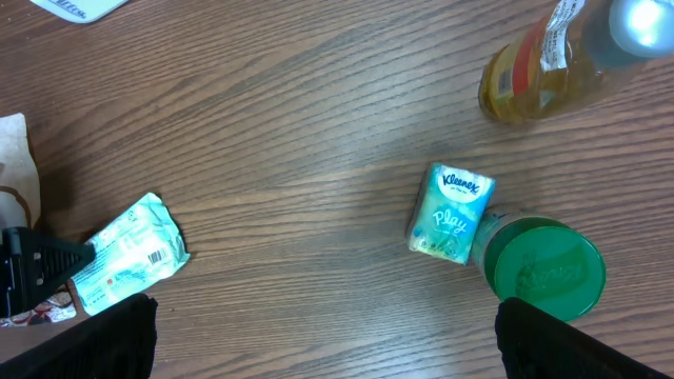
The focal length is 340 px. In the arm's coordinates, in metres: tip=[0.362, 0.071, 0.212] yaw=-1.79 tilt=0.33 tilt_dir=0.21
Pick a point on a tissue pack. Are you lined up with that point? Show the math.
Tissue pack: pixel (455, 193)
Going straight down, the gripper lands at: (369, 196)
Error right in the picture: about 0.069 m
Error up in the picture: about 0.009 m
Picture right, in the arm's axes = (cos(yaw), sin(yaw)) = (cos(-1.79), sin(-1.79)) = (-0.217, -0.976)
Picture up, in the arm's axes = (-sin(yaw), cos(yaw)) = (0.976, -0.217)
Move = error right * picture right + error up * picture up = 0.069 * (-0.217, -0.976) + 0.009 * (0.976, -0.217) = (-0.006, -0.069) m
New position = tip + move = (0.362, 0.071) + (-0.006, -0.069) = (0.356, 0.002) m
Distance to move = sqrt((-0.006)^2 + (-0.069)^2) = 0.069 m
Lined up (within 0.02 m)? 0.069 >= 0.02, so no
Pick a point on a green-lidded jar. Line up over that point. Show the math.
Green-lidded jar: pixel (539, 261)
Going straight down, the gripper lands at: (369, 196)
Error right in the picture: about 0.112 m
Error up in the picture: about -0.026 m
Picture right, in the arm's axes = (cos(yaw), sin(yaw)) = (cos(-1.79), sin(-1.79)) = (-0.217, -0.976)
Picture up, in the arm's axes = (-sin(yaw), cos(yaw)) = (0.976, -0.217)
Move = error right * picture right + error up * picture up = 0.112 * (-0.217, -0.976) + (-0.026) * (0.976, -0.217) = (-0.050, -0.104) m
New position = tip + move = (0.362, 0.071) + (-0.050, -0.104) = (0.312, -0.033) m
Distance to move = sqrt((-0.050)^2 + (-0.104)^2) = 0.115 m
Lined up already (within 0.02 m)? 0.115 >= 0.02, so no
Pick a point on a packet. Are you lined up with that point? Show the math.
Packet: pixel (139, 245)
Going straight down, the gripper lands at: (369, 196)
Error right in the picture: about -0.224 m
Error up in the picture: about -0.054 m
Picture right, in the arm's axes = (cos(yaw), sin(yaw)) = (cos(-1.79), sin(-1.79)) = (-0.217, -0.976)
Picture up, in the arm's axes = (-sin(yaw), cos(yaw)) = (0.976, -0.217)
Move = error right * picture right + error up * picture up = -0.224 * (-0.217, -0.976) + (-0.054) * (0.976, -0.217) = (-0.004, 0.230) m
New position = tip + move = (0.362, 0.071) + (-0.004, 0.230) = (0.358, 0.301) m
Distance to move = sqrt((-0.004)^2 + 0.230^2) = 0.230 m
Lined up (within 0.02 m)? 0.230 >= 0.02, so no
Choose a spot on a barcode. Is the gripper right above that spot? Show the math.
Barcode: pixel (507, 75)
Going straight down, the gripper lands at: (369, 196)
Error right in the picture: about 0.090 m
Error up in the picture: about 0.092 m
Picture right, in the arm's axes = (cos(yaw), sin(yaw)) = (cos(-1.79), sin(-1.79)) = (-0.217, -0.976)
Picture up, in the arm's axes = (-sin(yaw), cos(yaw)) = (0.976, -0.217)
Move = error right * picture right + error up * picture up = 0.090 * (-0.217, -0.976) + 0.092 * (0.976, -0.217) = (0.070, -0.108) m
New position = tip + move = (0.362, 0.071) + (0.070, -0.108) = (0.432, -0.037) m
Distance to move = sqrt(0.070^2 + (-0.108)^2) = 0.129 m
Lined up (within 0.02 m)? 0.129 >= 0.02, so no
